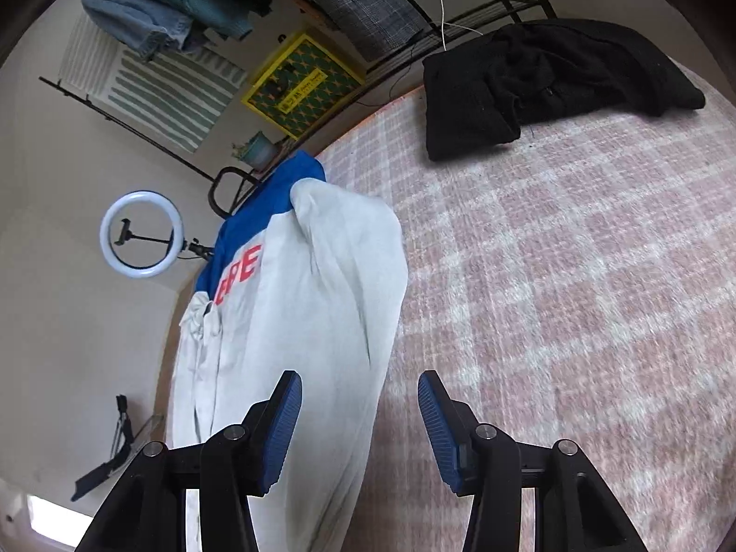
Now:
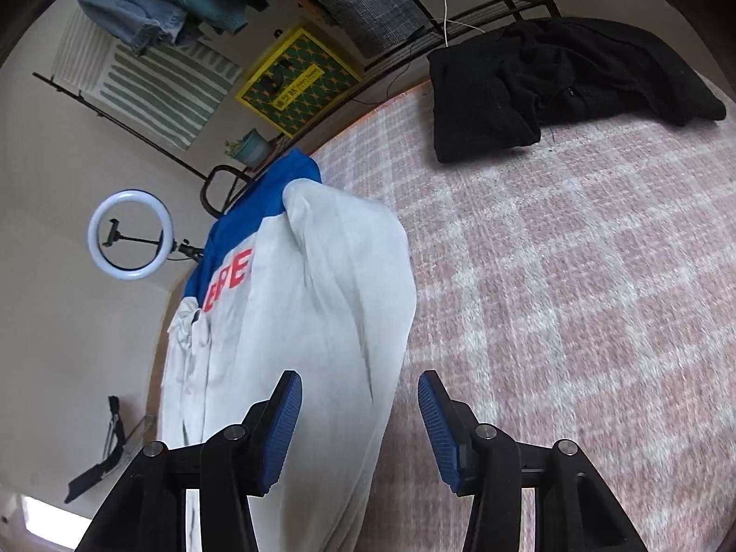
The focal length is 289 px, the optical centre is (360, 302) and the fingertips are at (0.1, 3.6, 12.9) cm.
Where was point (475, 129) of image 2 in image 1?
[462, 129]
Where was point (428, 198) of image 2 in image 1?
[420, 192]
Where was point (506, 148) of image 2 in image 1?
[490, 146]
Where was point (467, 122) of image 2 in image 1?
[455, 124]
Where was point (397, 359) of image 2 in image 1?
[391, 332]
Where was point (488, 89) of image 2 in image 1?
[473, 92]
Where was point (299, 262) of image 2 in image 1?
[306, 253]
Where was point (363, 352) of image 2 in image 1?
[362, 325]
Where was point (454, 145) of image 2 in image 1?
[444, 145]
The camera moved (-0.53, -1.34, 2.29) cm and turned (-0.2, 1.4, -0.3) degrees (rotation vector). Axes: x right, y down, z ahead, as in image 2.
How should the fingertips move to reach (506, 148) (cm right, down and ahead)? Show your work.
In image 1: (490, 146)
Lens distortion: too large to triangulate
Estimated depth ≈ 15.7 cm
Right of the camera ≈ 9.9 cm
Down from the camera ≈ -10.5 cm
From the fingertips = (right, down, depth) − fingertips = (9.9, -10.5, 15.7) − (0.1, 3.6, 12.9) = (9.8, -14.1, 2.8) cm
Is that point where the fingertips would close? no
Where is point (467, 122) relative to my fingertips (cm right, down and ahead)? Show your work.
In image 1: (455, 124)
Lens distortion: too large to triangulate
Estimated depth ≈ 16.9 cm
Right of the camera ≈ 7.8 cm
Down from the camera ≈ -13.0 cm
From the fingertips = (right, down, depth) − fingertips = (7.8, -13.0, 16.9) − (0.1, 3.6, 12.9) = (7.7, -16.6, 4.0) cm
Is that point where the fingertips would close? no
